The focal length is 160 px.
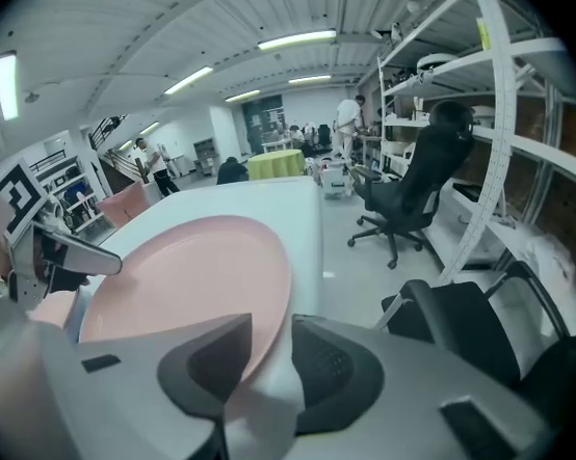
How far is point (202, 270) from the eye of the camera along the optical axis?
0.150 metres

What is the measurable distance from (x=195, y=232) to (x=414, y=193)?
3.660 feet

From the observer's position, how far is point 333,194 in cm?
211.0

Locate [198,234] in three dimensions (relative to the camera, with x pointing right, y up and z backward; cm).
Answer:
(-12.0, -0.5, -18.9)

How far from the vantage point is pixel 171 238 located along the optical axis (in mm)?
178

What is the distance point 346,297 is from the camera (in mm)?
987

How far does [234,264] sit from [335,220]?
5.601ft

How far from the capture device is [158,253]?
0.544 ft

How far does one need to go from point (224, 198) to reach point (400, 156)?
7.876ft

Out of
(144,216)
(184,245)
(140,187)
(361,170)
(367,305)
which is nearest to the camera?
(184,245)

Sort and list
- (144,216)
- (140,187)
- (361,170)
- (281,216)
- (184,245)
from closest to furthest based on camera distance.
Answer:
(184,245) → (281,216) → (144,216) → (361,170) → (140,187)

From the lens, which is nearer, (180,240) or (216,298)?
(216,298)

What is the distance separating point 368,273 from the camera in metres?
1.121

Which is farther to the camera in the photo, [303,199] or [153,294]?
[303,199]

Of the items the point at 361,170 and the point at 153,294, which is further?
the point at 361,170

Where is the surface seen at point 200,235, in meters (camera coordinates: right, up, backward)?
(-0.116, -0.006, -0.188)

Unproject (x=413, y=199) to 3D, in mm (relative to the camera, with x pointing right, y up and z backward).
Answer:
(780, 191, -847)

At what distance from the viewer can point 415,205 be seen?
2.820 feet

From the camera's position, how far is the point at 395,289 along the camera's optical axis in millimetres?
975

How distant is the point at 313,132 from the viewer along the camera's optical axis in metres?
4.749

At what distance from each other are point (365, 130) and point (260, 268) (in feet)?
16.898

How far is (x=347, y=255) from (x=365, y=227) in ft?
1.561

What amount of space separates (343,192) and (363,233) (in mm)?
900
